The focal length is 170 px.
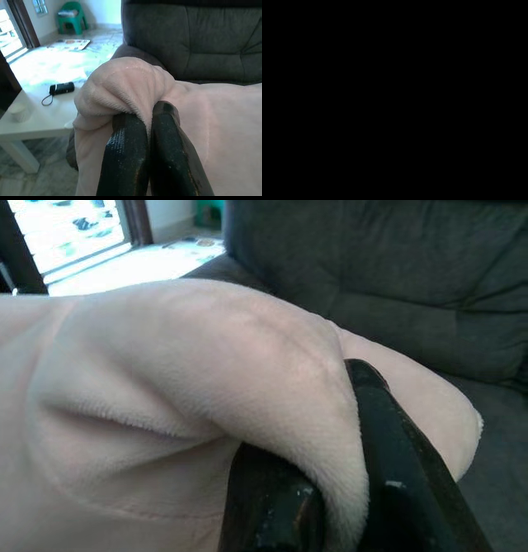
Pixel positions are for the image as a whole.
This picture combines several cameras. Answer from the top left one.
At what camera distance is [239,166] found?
90 mm

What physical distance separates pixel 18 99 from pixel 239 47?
1072 mm

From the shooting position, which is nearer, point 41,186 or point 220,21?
point 220,21

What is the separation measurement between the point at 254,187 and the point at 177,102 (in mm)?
62

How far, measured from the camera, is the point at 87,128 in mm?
107

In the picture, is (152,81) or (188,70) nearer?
(152,81)

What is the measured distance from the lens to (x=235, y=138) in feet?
0.326

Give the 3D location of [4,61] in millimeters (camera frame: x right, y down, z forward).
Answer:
(-625, -174, 800)

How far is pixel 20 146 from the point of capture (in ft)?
2.502

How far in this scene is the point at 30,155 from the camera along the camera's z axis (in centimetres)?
82.2

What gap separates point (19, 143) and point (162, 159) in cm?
89.8

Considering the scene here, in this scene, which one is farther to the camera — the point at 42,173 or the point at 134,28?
the point at 42,173

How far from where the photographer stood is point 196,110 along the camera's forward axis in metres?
0.110

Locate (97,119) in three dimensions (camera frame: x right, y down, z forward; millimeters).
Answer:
(-20, 13, 94)

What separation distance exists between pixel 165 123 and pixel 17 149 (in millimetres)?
902

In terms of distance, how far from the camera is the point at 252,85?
0.474 feet

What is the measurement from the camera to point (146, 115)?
0.230 ft
